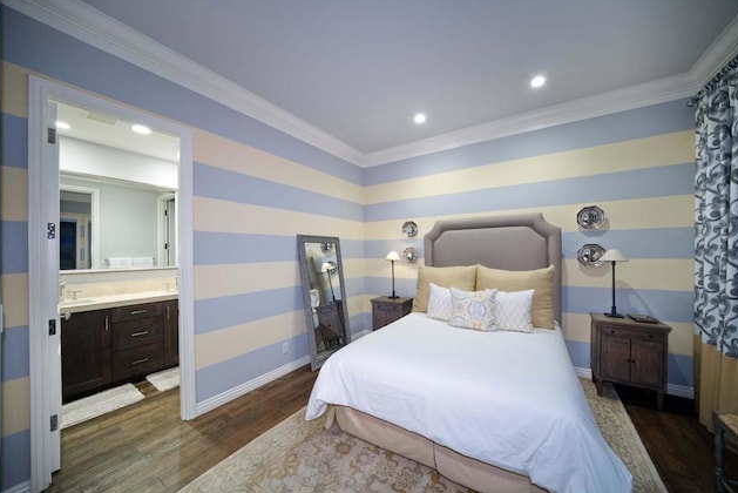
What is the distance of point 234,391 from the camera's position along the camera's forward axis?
2509 mm

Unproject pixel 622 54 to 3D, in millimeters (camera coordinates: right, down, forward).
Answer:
(2036, -1541, 2125)

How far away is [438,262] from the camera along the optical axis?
3.53 m

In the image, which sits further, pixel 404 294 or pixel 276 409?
pixel 404 294

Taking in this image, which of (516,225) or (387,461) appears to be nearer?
(387,461)

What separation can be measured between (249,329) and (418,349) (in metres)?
1.72

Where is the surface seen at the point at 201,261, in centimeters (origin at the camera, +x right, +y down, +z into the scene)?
(-146, 13, 229)

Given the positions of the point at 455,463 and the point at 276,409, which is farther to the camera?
the point at 276,409

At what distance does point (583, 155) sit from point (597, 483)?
9.60 ft

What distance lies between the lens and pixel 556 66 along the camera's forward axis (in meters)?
2.25

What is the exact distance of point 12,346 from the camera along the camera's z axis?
150cm

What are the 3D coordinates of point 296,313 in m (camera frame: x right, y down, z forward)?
(-0.87, 0.81, 3.15)

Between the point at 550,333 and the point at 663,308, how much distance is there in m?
1.22

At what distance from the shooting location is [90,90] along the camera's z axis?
1768 mm

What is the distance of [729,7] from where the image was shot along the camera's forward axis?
67.2 inches

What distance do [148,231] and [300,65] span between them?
10.5 feet

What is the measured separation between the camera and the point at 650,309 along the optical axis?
2538 mm

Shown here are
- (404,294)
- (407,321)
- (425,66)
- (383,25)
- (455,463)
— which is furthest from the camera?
(404,294)

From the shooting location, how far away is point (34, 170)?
1.55 meters

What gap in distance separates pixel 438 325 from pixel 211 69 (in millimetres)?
3076

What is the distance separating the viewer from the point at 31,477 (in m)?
1.53

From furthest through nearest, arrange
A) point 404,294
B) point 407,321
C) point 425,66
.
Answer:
point 404,294 > point 407,321 > point 425,66

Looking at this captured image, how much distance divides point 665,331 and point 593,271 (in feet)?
2.40
